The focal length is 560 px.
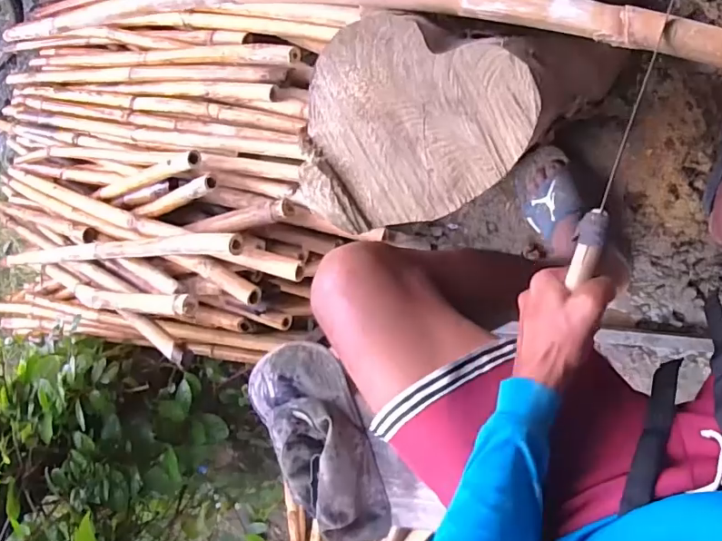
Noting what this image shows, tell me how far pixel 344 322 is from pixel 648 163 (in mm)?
563

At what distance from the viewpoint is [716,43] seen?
0.37m

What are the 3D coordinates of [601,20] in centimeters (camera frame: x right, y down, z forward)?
(18.3, -21.9, 40.9)

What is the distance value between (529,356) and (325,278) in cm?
22.6

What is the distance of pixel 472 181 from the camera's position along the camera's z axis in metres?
0.50

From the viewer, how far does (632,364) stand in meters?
0.89

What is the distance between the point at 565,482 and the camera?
0.43m

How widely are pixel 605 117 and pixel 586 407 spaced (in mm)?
527

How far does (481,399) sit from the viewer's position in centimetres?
48.4

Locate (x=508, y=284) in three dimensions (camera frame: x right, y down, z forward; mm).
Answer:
(168, 16, 622)

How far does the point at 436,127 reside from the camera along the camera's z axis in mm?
497

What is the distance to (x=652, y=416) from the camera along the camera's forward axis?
421mm

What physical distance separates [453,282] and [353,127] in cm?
19.2

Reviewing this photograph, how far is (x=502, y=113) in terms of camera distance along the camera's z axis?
1.532 feet

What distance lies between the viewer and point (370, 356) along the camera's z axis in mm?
528

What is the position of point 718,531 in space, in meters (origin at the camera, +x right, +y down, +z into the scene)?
(0.202, 0.156, 0.252)
